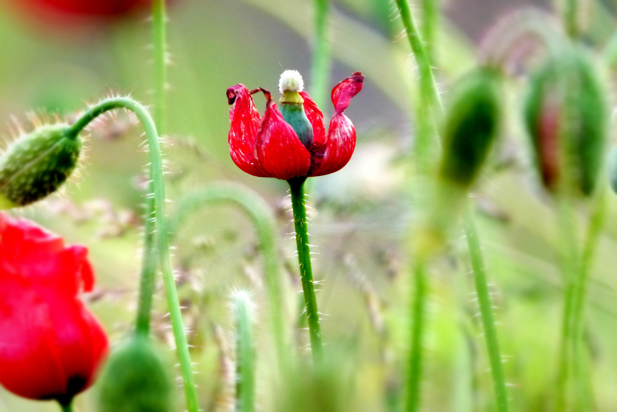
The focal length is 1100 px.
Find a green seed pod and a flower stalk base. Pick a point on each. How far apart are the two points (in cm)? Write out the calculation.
Green seed pod: at (568, 123), depth ≈ 19.2 cm
Flower stalk base: at (306, 264), depth ≈ 19.7 cm
Difference across the image ≈ 5.2 cm
Depth difference = 19.7 − 19.2 = 0.5 cm
Distance = √(difference across the image² + depth difference²) = √(5.2² + 0.5²) = 5.2 cm
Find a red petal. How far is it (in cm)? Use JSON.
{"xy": [337, 131], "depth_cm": 20.5}
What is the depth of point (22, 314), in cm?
21.6
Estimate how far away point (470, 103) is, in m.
0.176
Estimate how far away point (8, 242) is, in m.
0.218
